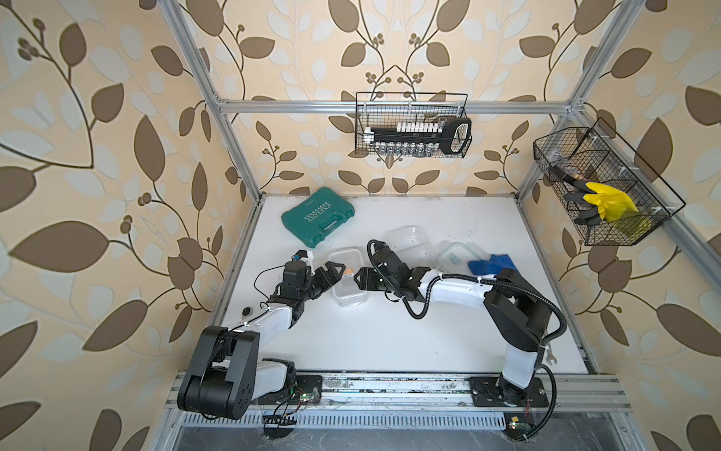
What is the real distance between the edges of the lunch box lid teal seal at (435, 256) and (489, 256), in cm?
19.7
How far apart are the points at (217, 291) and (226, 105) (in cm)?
64.3
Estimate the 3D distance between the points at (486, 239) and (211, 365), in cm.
96.9
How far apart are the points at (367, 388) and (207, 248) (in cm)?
67.1
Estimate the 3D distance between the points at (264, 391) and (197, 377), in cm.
17.7
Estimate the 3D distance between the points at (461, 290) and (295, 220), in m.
0.728
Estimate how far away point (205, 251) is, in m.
0.911
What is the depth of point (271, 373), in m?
0.590
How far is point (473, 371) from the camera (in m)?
0.787
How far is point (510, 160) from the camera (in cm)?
111.9
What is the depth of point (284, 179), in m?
1.203
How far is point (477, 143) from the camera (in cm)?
106.8
